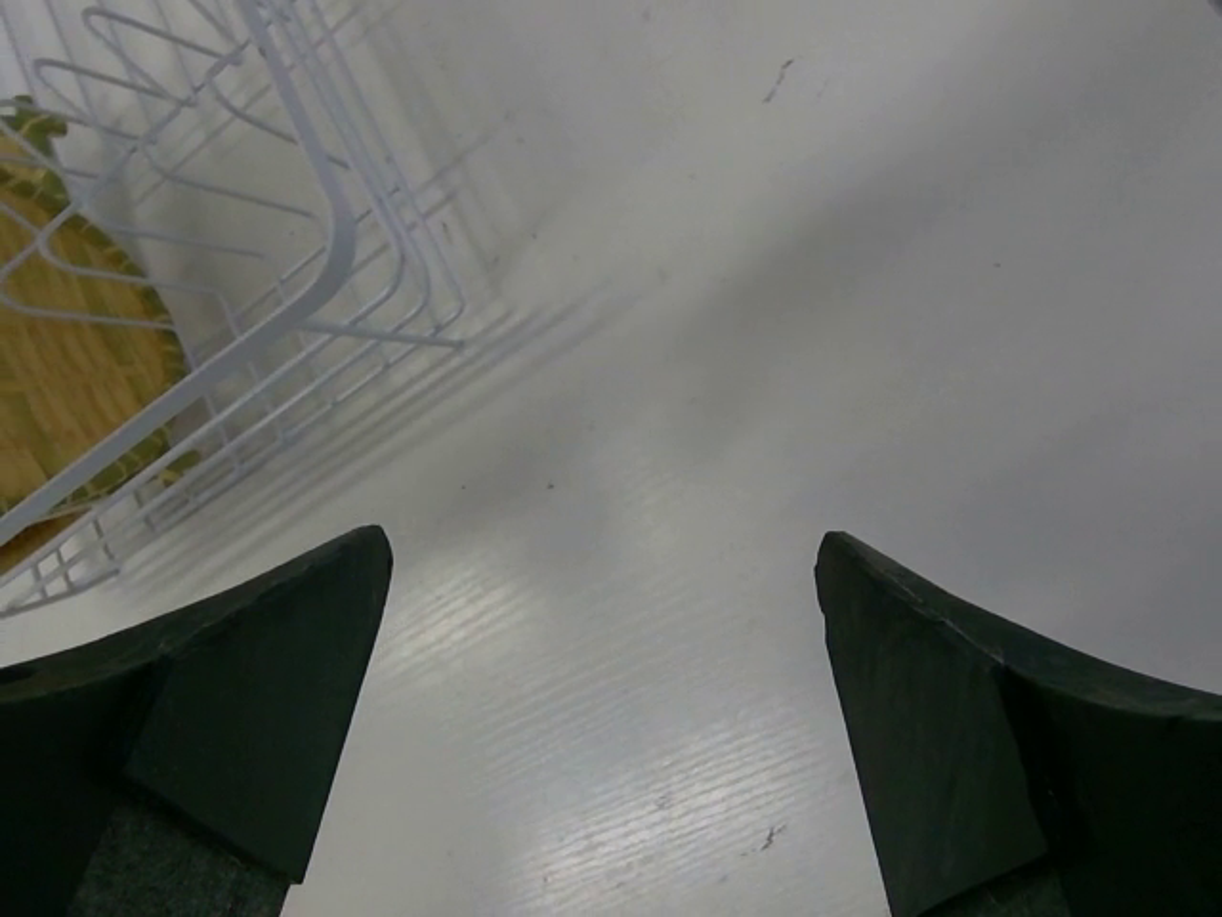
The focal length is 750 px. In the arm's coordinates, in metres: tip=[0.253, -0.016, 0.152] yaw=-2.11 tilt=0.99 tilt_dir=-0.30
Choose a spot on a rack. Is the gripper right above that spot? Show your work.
Rack: at (226, 151)
Spot straight below the gripper: (749, 528)
Gap right in the image ≈ -0.252 m
Gap up in the image ≈ 0.183 m
Image right, in the arm's axes = (cos(yaw), sin(yaw)) = (cos(-2.11), sin(-2.11)) = (-0.513, -0.858)
Image up, in the arm's axes = (-sin(yaw), cos(yaw)) = (0.858, -0.513)
Move = gap right × image right + gap up × image up = -0.252 × (-0.513, -0.858) + 0.183 × (0.858, -0.513) = (0.286, 0.122) m
Goal = tip + move = (0.253, -0.016) + (0.286, 0.122) = (0.539, 0.106) m
Distance to move = √(0.286² + 0.122²) = 0.311 m
Lined up (within 0.02 m)? 0.311 ≥ 0.02, so no
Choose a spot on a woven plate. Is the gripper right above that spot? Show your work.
Woven plate: at (73, 377)
Spot straight below the gripper: (749, 528)
Gap right in the image ≈ -0.268 m
Gap up in the image ≈ 0.062 m
Image right, in the arm's axes = (cos(yaw), sin(yaw)) = (cos(-2.11), sin(-2.11)) = (-0.513, -0.858)
Image up, in the arm's axes = (-sin(yaw), cos(yaw)) = (0.858, -0.513)
Move = gap right × image right + gap up × image up = -0.268 × (-0.513, -0.858) + 0.062 × (0.858, -0.513) = (0.191, 0.198) m
Goal = tip + move = (0.253, -0.016) + (0.191, 0.198) = (0.444, 0.182) m
Distance to move = √(0.191² + 0.198²) = 0.275 m
Lined up (within 0.02 m)? 0.275 ≥ 0.02, so no
